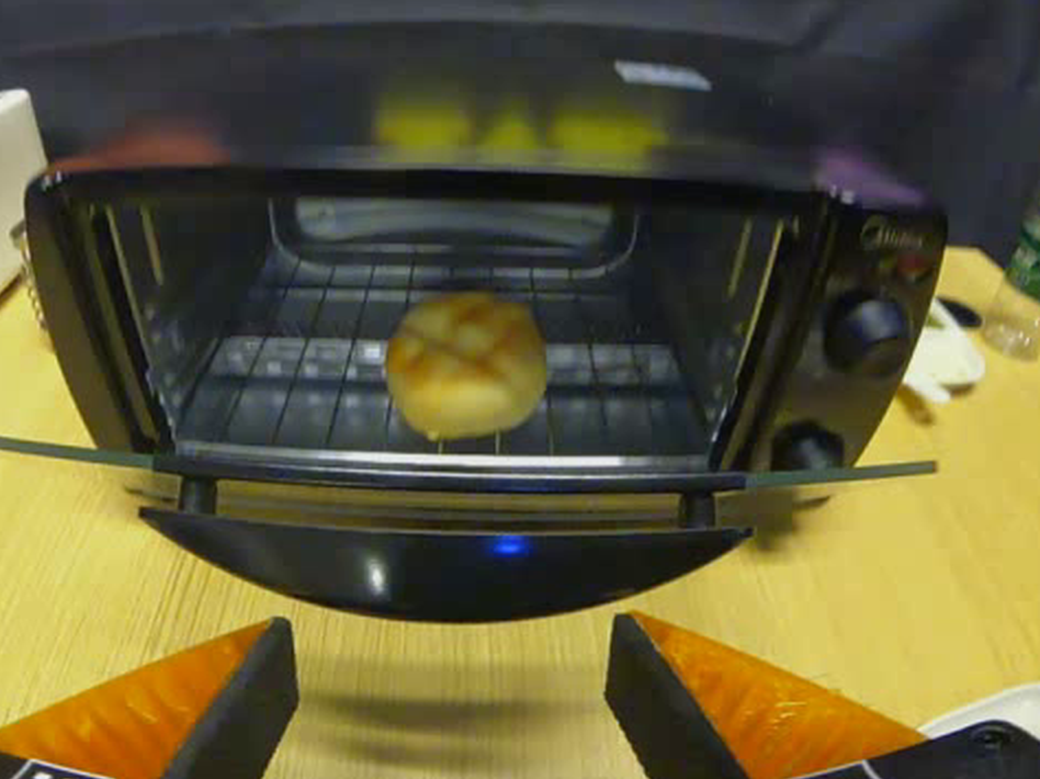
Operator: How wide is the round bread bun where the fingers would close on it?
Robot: ~5.9 cm
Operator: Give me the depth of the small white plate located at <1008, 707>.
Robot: ~17.5 cm
